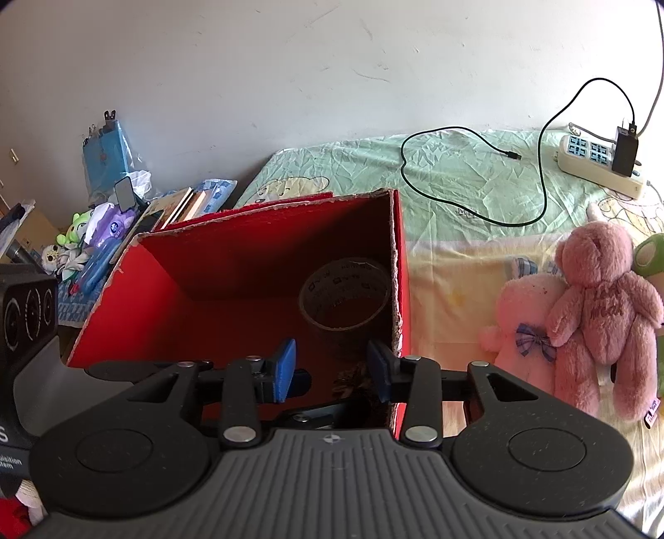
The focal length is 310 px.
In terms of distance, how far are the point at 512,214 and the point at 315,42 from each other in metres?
0.449

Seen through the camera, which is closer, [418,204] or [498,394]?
[498,394]

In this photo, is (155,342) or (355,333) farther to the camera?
(155,342)

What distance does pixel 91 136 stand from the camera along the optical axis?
2.197ft

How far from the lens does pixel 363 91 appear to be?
1.696 feet

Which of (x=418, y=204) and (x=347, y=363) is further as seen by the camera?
(x=418, y=204)

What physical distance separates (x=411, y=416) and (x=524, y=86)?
611mm

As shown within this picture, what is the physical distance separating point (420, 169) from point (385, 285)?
0.269 meters

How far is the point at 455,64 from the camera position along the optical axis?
431mm

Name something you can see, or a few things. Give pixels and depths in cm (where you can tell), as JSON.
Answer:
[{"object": "red cardboard box", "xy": [249, 265], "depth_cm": 32.0}, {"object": "white power strip", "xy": [597, 165]}, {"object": "looping black cable", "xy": [515, 224]}, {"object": "brown pine cone", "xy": [353, 379]}]

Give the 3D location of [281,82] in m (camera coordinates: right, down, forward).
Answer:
(-0.104, -0.373, 0.534)

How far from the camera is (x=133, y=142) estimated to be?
2.305 ft

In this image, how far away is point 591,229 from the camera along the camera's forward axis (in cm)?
16.4

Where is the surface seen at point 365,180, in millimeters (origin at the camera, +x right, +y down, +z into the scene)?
(52, -141, 481)

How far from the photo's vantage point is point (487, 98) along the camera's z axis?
461 millimetres

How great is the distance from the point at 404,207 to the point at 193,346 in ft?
1.082

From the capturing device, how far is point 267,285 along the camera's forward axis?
0.342m

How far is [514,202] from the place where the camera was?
36.1 centimetres
